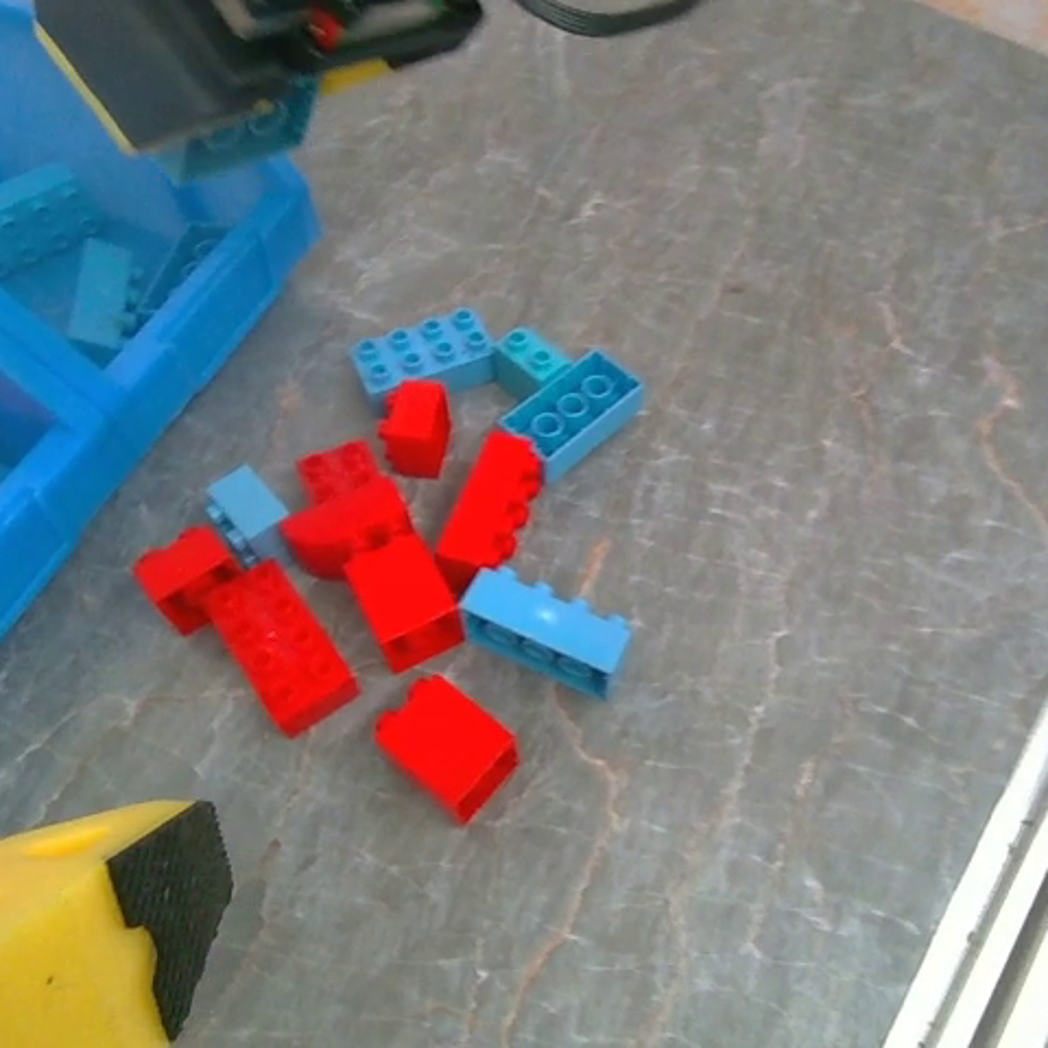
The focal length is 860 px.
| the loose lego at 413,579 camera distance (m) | 0.33 |
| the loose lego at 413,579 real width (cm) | 3 |
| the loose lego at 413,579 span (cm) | 5 |
